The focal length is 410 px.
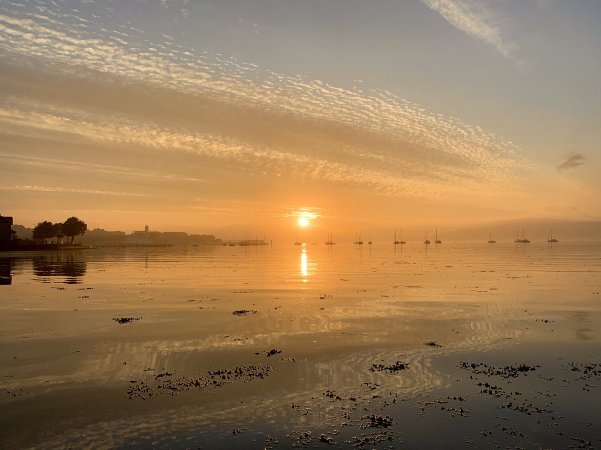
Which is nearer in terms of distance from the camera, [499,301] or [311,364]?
[311,364]

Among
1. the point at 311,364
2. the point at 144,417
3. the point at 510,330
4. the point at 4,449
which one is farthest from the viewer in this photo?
the point at 510,330

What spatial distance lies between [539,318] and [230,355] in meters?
22.4

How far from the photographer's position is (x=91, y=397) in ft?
47.8

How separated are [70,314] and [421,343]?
24.6 metres

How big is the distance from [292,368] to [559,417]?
985 centimetres

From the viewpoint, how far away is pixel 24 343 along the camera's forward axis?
853 inches

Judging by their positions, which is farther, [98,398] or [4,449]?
[98,398]

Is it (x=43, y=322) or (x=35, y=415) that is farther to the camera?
(x=43, y=322)

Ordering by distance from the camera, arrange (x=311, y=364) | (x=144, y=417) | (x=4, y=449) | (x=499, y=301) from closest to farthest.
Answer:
(x=4, y=449)
(x=144, y=417)
(x=311, y=364)
(x=499, y=301)

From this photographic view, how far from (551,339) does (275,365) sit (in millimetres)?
15915

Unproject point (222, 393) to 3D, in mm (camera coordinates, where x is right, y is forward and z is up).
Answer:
(-2846, 15047, -6159)

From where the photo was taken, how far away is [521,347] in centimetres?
2136

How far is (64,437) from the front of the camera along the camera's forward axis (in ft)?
38.4

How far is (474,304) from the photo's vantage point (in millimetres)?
35625

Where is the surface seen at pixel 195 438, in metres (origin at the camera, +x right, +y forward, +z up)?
(-3.01, 11.76, -6.10)

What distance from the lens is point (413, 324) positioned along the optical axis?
1073 inches

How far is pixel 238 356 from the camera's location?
1978cm

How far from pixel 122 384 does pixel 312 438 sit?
829 cm

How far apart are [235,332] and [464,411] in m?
14.7

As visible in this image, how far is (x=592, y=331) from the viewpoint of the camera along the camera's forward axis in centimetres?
2481

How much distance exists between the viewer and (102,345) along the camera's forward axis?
2173 cm

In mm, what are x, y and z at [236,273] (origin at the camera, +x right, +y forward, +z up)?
(-11487, 74062, -8694)
